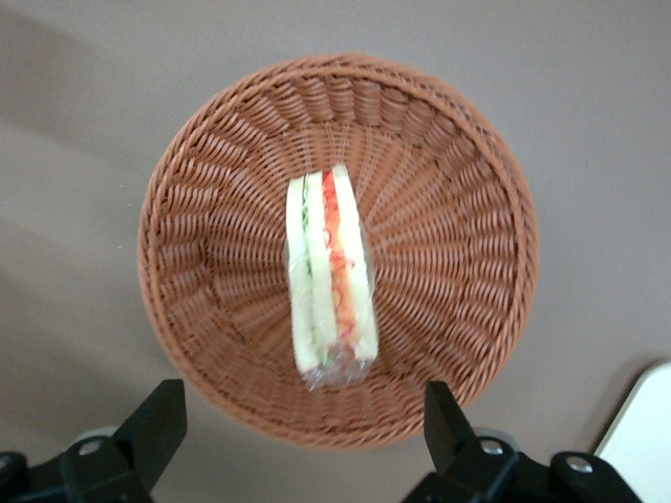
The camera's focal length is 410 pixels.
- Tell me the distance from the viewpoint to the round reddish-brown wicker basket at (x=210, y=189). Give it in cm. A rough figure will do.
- Approx. 33 centimeters.
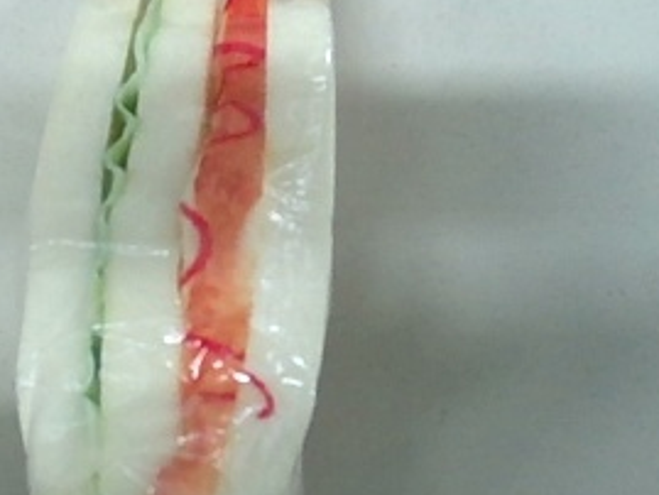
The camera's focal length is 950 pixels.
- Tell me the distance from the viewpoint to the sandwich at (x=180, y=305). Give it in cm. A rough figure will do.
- Approx. 13 centimeters.
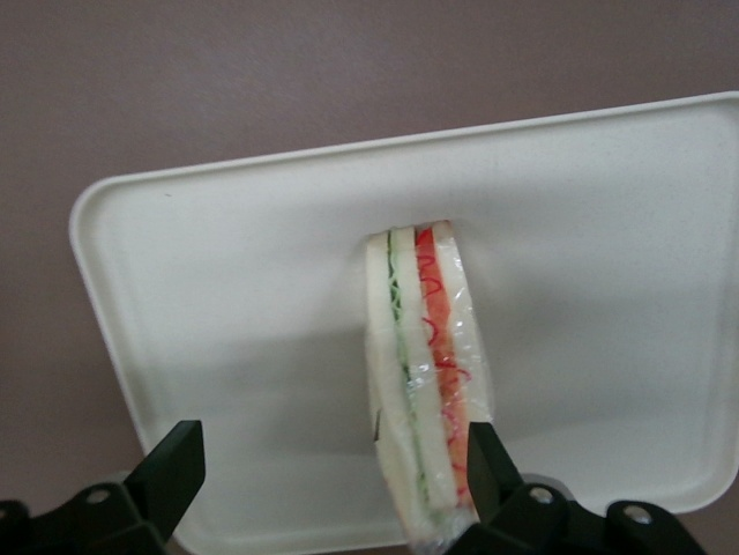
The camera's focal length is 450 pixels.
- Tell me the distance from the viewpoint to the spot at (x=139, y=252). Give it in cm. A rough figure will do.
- Approx. 25 centimeters.
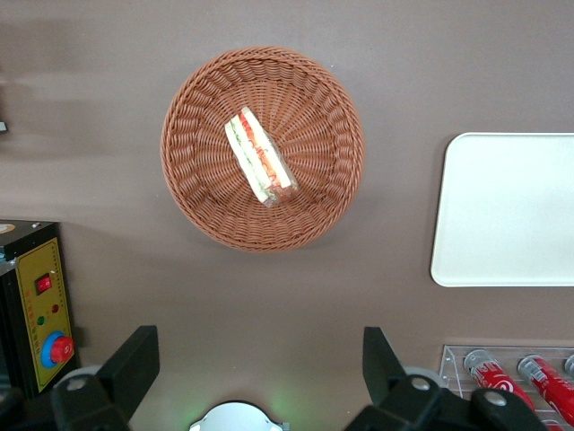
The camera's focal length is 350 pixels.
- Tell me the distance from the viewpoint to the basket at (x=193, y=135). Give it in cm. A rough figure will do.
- Approx. 53 centimeters.
